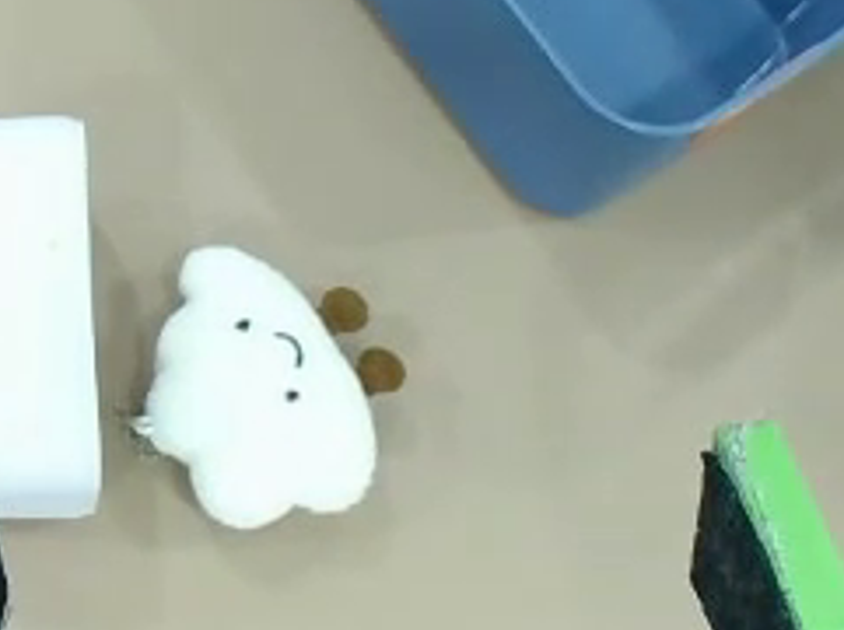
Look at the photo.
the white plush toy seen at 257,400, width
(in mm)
Around 94 millimeters across.
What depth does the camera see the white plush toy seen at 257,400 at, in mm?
Close to 436 millimeters.
